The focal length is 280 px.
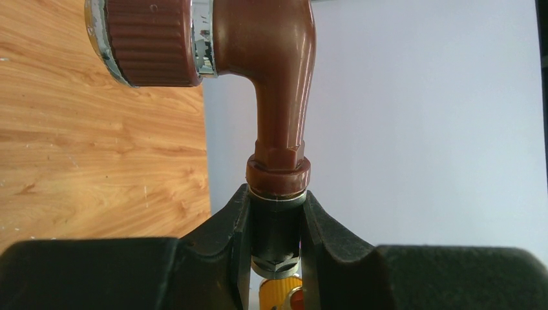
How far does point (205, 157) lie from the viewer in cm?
81.0

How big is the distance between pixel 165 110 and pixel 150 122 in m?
0.069

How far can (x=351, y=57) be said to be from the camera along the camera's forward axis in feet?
2.721

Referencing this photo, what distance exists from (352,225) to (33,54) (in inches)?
31.18

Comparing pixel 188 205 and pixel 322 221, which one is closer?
pixel 322 221

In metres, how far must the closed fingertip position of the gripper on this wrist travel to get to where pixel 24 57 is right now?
0.381

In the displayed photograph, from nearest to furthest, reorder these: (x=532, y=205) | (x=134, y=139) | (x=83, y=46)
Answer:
(x=83, y=46) → (x=134, y=139) → (x=532, y=205)

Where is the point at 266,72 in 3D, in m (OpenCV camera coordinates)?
(-0.004, -0.029, 0.093)

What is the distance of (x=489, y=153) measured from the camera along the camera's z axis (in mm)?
767

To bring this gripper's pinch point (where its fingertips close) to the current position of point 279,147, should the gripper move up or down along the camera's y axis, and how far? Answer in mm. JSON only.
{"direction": "up", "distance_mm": 22}

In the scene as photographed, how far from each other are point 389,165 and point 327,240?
0.800 metres

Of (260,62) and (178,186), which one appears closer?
(260,62)

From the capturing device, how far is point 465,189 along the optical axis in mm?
779

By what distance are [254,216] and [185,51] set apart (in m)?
0.068

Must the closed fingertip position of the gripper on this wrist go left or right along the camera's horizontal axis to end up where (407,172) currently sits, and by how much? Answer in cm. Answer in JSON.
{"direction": "right", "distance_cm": 37.3}

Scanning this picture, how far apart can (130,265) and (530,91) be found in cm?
102.1

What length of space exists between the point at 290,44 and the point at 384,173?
0.794 meters

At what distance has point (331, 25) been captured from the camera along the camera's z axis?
83.8 centimetres

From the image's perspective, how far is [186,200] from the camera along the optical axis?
0.687 m

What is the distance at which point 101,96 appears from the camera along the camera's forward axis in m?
0.442

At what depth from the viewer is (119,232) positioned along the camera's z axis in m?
0.463

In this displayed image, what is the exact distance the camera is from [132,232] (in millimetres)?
493

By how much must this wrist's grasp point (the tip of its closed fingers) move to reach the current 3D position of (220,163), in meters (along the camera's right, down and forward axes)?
(-0.188, 0.001, 0.754)

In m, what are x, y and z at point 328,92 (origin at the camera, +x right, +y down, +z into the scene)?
(0.150, -0.197, 0.843)

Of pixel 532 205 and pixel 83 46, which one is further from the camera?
pixel 532 205

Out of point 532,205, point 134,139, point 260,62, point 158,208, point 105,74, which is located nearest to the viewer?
point 260,62

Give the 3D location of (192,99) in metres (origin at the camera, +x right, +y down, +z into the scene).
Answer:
(-0.234, -0.160, 0.758)
